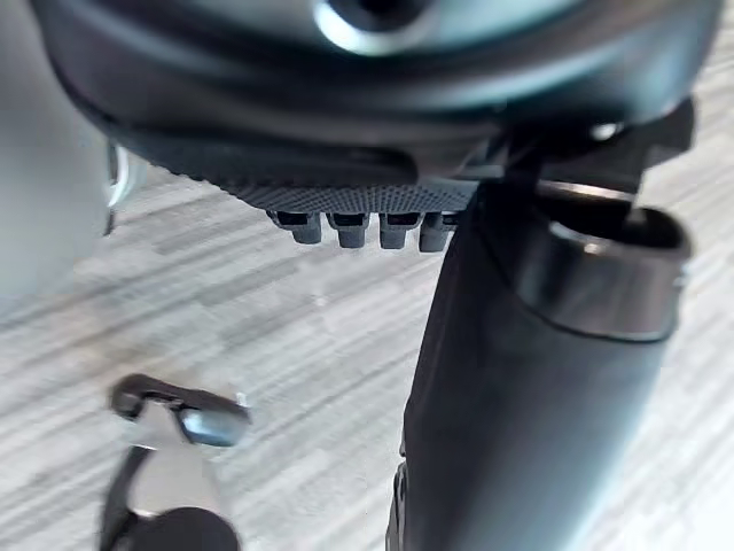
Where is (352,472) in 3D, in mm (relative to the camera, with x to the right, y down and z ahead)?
(-49, 316, 612)

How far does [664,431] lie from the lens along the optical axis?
0.977 m

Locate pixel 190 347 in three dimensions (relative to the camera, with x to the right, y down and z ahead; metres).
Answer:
(-0.288, 0.079, 0.522)

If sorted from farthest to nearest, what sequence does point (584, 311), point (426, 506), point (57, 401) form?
point (57, 401) → point (426, 506) → point (584, 311)

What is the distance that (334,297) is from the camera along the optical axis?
0.604m

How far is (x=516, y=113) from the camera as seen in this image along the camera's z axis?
1.58 inches

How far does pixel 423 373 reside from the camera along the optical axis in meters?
0.060

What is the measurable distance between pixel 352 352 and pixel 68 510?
1.484 ft

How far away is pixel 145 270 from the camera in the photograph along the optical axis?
0.502 metres

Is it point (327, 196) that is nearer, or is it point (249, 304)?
point (327, 196)

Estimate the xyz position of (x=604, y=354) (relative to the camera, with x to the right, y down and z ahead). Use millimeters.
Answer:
(27, 7, 41)

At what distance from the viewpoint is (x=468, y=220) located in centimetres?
5.0

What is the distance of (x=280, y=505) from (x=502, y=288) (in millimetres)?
649

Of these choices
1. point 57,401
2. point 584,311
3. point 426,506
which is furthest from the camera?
point 57,401

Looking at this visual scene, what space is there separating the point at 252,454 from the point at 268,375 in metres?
0.124

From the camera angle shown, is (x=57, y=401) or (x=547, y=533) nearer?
(x=547, y=533)

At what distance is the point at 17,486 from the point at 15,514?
0.040 m

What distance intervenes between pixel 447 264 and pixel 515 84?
0.083 ft

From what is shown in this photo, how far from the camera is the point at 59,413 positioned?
0.462m

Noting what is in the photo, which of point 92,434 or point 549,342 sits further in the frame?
point 92,434

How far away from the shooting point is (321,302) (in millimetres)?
595

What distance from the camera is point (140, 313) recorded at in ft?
1.637

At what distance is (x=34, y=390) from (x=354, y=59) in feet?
2.091
